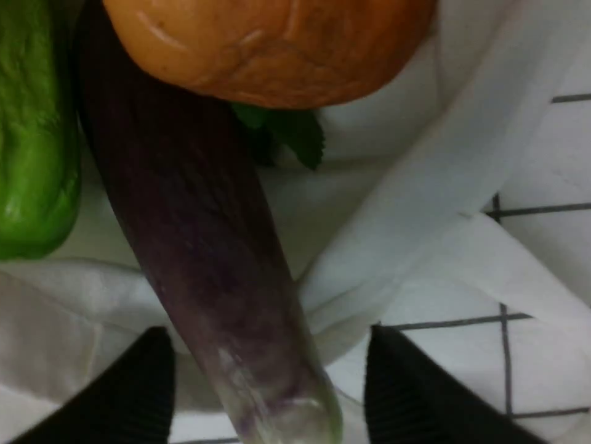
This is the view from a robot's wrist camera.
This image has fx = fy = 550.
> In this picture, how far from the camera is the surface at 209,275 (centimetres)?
approximately 13.9 cm
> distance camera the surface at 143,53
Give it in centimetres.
approximately 11.7 cm
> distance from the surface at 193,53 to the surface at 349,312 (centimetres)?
approximately 11.5 cm
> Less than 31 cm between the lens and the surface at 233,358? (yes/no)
yes
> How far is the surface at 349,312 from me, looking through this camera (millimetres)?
approximately 199 mm
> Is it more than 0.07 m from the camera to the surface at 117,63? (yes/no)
yes
